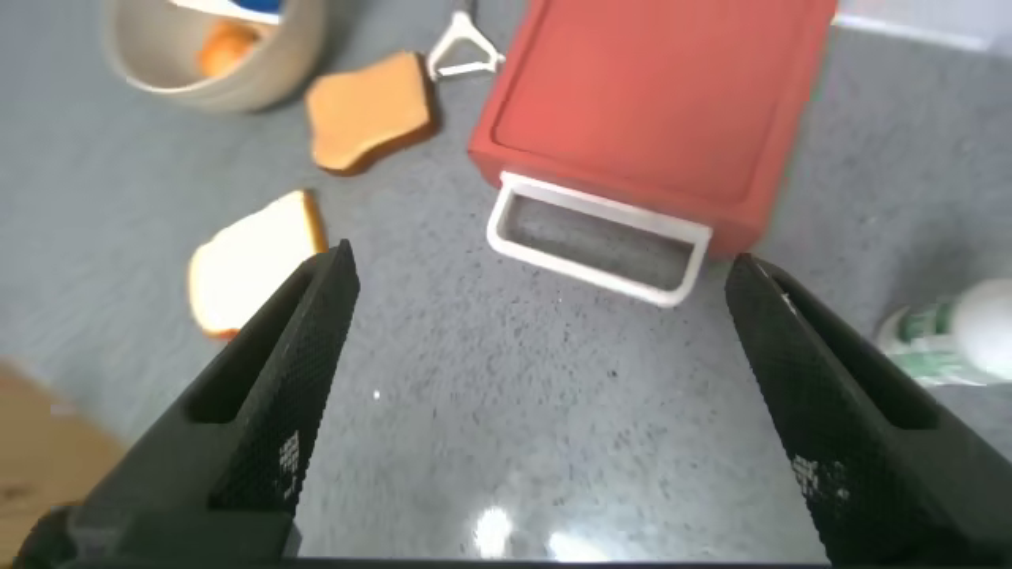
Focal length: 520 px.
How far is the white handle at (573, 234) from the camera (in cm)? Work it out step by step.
Actual span ≈ 14.9 cm
Opposite edges: (493, 212), (700, 270)
Span in the image = √((700 - 493)² + (270 - 212)²) = 215 px
Distance = focal length × actual span / span in the image = 520 × 14.9 / 215 = 36.0 cm
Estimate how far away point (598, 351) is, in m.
0.381
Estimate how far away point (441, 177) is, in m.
0.444
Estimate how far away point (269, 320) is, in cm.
9.4
